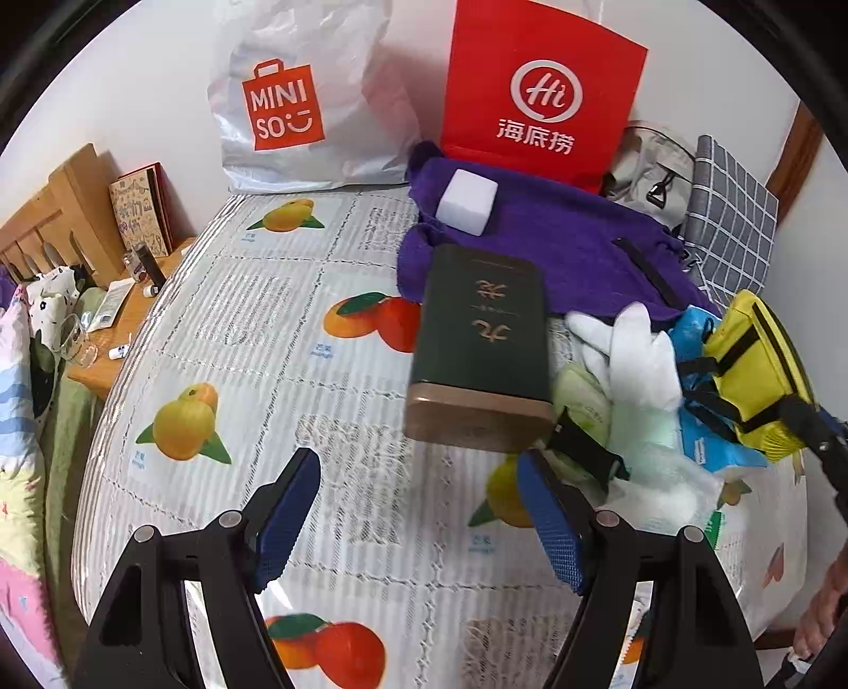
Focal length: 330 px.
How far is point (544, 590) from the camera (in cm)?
16.0
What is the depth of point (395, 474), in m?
0.195
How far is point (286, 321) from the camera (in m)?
0.245
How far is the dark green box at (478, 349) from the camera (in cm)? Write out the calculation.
Real size ≈ 7.6 cm
Edges: (416, 339), (549, 361)
Apparent size = √((549 − 416)² + (361 − 339)²) = 135 px
Depth = focal length × real size / apparent size = 330 × 7.6 / 135 = 18.6 cm
